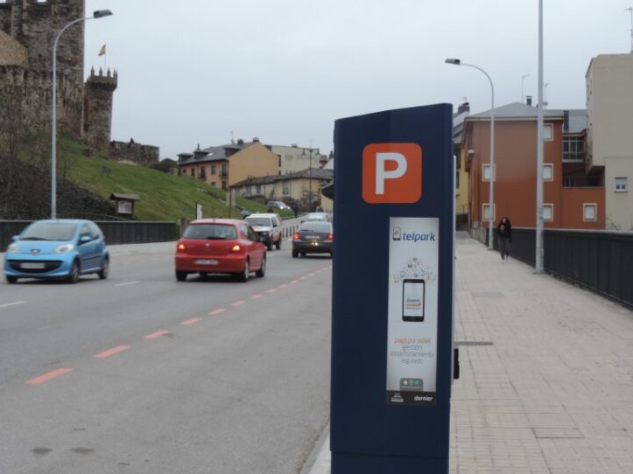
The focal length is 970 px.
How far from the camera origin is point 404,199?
3400 millimetres

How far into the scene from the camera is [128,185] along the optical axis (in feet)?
246

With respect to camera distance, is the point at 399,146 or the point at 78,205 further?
the point at 78,205

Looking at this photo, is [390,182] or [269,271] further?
[269,271]

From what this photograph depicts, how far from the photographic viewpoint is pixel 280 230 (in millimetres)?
48764

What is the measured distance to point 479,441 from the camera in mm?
6412

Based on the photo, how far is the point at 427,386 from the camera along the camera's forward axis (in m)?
3.36

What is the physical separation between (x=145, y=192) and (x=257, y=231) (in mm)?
32916

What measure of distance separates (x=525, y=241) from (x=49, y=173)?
24.6 meters

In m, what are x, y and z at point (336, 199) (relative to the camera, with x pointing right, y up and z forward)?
(0.07, 0.13, 3.43)

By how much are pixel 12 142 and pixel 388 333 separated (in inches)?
1792

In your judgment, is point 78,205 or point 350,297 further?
point 78,205

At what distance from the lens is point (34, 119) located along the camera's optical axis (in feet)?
231

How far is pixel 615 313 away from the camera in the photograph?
15.2 meters

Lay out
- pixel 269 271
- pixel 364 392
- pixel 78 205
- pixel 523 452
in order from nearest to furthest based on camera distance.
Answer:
pixel 364 392
pixel 523 452
pixel 269 271
pixel 78 205

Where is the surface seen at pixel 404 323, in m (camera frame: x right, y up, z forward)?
(0.30, -0.30, 3.37)

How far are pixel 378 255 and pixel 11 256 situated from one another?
1996 cm

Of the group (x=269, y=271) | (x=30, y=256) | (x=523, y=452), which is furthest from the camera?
(x=269, y=271)

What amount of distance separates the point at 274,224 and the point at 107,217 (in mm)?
11596

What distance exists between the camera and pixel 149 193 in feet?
250

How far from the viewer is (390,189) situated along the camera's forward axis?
3.39 m

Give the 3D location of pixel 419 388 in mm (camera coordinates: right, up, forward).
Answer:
(355, -523, 3354)

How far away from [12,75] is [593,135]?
4497cm
